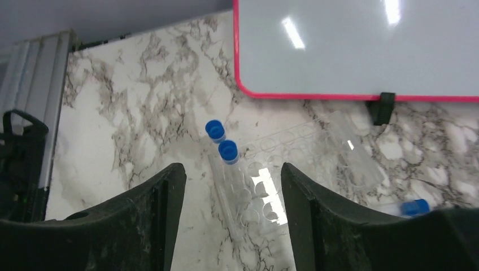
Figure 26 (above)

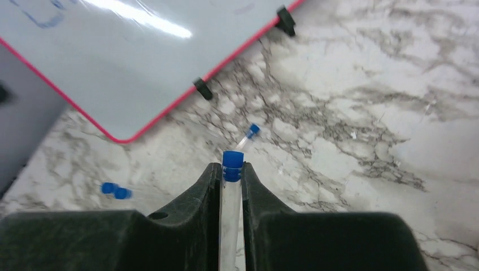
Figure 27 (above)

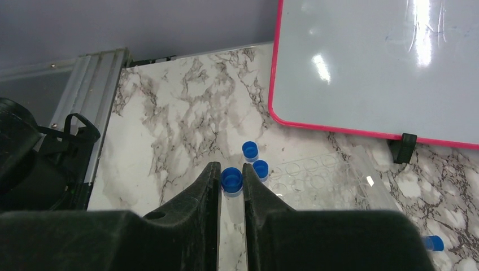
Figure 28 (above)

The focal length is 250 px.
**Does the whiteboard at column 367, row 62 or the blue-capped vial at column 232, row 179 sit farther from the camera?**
the whiteboard

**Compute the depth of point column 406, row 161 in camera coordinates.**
~25.6 cm

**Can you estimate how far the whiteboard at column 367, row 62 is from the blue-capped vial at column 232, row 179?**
~21.2 cm

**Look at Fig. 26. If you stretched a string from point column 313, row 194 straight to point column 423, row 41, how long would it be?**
~22.6 cm

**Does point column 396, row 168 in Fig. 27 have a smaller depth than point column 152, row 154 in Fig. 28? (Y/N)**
Y

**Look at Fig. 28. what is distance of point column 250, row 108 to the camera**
~34.6 cm

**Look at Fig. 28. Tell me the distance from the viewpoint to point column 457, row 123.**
~24.8 cm

